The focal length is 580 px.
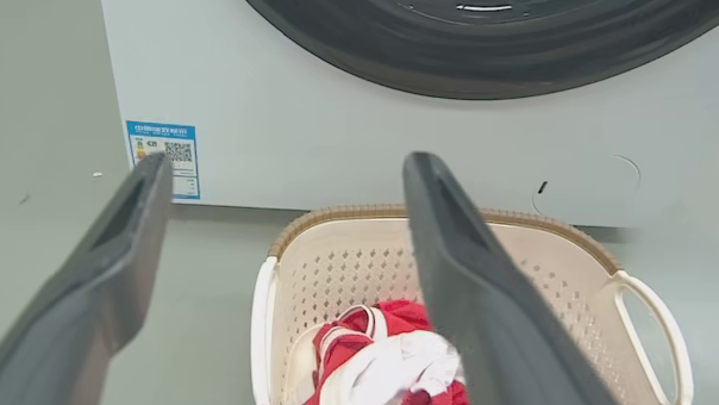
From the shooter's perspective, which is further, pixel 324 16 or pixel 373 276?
pixel 373 276

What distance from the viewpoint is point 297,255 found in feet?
1.577

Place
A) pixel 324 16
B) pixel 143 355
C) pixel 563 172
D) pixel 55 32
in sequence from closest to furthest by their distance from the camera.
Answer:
pixel 324 16 → pixel 143 355 → pixel 563 172 → pixel 55 32

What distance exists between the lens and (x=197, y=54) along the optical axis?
0.486 meters

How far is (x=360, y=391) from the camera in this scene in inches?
17.69

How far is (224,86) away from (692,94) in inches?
16.78

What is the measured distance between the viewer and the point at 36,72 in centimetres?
79.0

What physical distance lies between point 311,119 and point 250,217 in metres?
0.177

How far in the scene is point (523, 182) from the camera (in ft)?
2.061

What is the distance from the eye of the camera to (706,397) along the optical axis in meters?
0.613

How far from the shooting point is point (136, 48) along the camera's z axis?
18.82 inches

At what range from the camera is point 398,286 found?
0.562 metres

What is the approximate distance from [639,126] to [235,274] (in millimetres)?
425

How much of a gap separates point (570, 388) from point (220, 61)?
47.0cm

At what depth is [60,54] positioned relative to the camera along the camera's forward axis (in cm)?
83.3

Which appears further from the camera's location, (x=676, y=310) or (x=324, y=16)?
(x=676, y=310)

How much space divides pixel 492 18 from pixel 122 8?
0.301 metres

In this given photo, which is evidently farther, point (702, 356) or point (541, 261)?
point (702, 356)

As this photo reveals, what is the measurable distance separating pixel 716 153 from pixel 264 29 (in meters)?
0.749

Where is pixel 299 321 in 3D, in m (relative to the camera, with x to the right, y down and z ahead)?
(-0.054, 0.105, 0.522)

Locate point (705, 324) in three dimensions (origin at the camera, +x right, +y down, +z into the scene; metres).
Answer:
(0.367, 0.129, 0.677)

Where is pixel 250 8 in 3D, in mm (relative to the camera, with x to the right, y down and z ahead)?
(-88, -157, 456)

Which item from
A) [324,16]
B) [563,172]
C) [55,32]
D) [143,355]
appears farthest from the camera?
[55,32]
